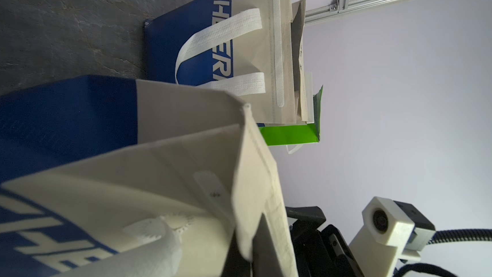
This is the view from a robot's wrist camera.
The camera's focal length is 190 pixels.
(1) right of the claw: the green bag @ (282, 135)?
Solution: yes
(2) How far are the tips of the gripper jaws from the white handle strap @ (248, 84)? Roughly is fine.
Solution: roughly 18 centimetres
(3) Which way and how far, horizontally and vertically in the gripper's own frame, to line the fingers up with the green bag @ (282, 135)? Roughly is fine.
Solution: You'd move 8 centimetres right and 13 centimetres down.
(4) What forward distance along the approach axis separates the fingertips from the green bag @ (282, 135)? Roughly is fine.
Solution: 28 centimetres from the fingertips.
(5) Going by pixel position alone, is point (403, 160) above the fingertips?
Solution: Yes.
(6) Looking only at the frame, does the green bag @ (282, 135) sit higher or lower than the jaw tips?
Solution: In the frame, the green bag @ (282, 135) appears higher than the jaw tips.
